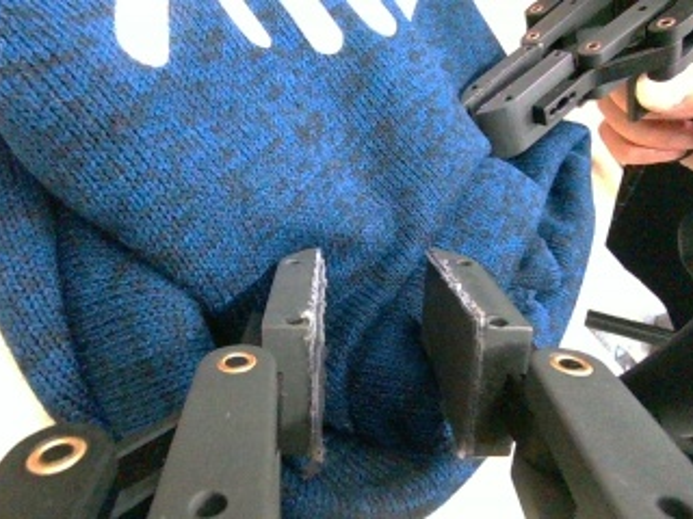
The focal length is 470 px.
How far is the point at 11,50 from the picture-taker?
0.078 metres

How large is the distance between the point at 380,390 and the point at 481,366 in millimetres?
30

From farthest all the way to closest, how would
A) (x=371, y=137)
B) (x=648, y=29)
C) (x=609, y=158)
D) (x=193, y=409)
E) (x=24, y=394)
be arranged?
(x=609, y=158)
(x=648, y=29)
(x=371, y=137)
(x=24, y=394)
(x=193, y=409)

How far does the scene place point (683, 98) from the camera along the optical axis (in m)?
0.179

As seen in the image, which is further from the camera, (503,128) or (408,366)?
(503,128)

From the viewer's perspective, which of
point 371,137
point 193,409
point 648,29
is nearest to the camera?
point 193,409

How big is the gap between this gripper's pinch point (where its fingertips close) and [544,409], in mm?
54

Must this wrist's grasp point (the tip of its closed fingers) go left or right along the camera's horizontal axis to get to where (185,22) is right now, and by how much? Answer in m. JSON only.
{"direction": "left", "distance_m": 0.043}

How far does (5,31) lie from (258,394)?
75mm

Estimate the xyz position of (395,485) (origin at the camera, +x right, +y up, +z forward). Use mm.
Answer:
(10, -45, 93)

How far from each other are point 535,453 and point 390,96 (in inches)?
4.20

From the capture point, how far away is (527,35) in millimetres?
193

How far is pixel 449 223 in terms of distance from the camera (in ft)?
0.487

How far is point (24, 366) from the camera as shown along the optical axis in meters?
0.083

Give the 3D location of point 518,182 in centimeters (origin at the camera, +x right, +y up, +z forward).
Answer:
(6.0, 2.7, 16.6)

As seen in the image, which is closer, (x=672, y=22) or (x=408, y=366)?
(x=408, y=366)

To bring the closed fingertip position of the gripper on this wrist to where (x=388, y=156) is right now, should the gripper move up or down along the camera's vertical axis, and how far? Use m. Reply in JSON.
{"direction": "up", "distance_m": 0.037}

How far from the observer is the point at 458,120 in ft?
0.509

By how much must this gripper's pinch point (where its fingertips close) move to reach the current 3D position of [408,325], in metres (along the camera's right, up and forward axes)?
(0.008, -0.010, 0.002)

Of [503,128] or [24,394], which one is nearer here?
[24,394]

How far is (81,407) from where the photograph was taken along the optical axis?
71mm

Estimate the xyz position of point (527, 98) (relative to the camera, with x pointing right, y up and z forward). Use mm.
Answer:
(63, 57, 166)

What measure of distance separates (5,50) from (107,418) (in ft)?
0.212

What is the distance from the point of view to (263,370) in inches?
2.62

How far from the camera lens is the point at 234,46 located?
11.1 cm

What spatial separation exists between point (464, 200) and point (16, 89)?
12.2cm
